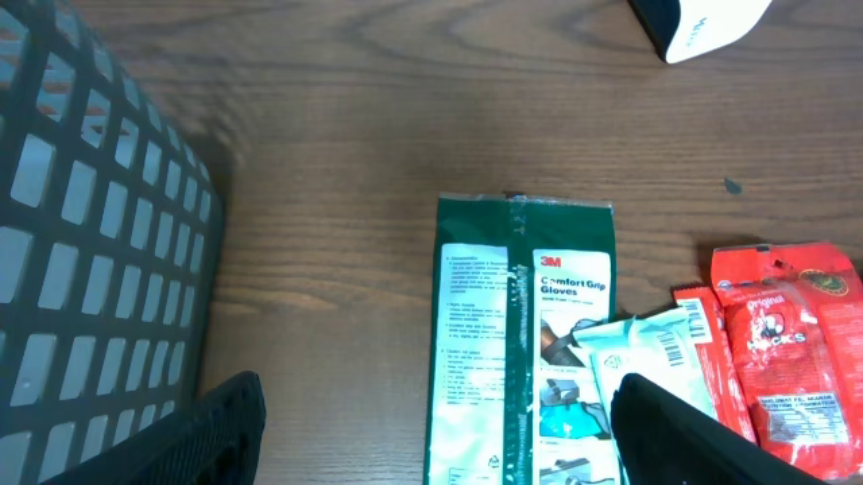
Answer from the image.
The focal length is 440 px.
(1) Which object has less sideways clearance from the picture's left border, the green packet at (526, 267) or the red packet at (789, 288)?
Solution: the green packet
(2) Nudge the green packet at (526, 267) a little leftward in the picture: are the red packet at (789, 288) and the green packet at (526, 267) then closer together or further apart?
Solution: further apart
